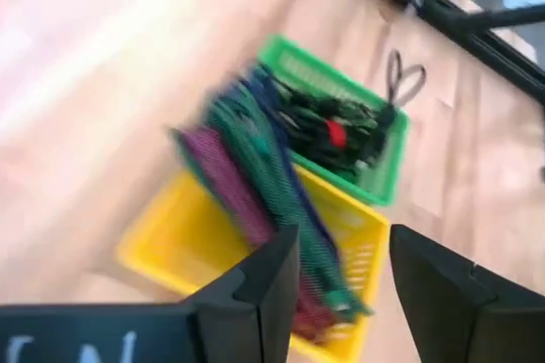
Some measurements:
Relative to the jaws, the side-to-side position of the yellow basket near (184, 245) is 4.3 inches to the left.
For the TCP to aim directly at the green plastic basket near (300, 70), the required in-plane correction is 1.1 inches to the left and 2.0 inches up.
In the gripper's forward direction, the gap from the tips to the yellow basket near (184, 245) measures 4.5 inches.
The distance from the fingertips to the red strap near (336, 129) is 7.9 inches.
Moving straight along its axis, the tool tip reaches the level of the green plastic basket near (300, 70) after 9.3 inches.
